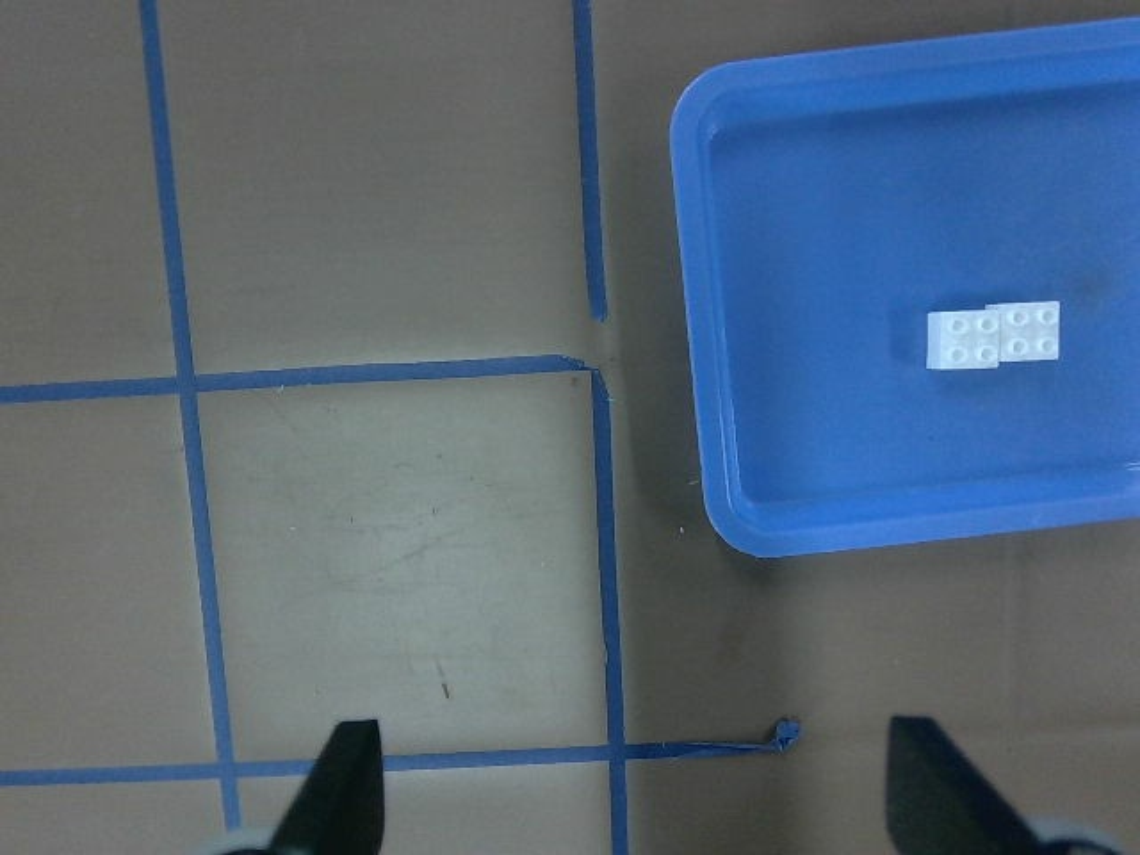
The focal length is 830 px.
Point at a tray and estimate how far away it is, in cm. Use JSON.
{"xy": [868, 187], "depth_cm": 46.5}
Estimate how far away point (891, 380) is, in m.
0.478
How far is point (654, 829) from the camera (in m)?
0.514
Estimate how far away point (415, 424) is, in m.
0.485
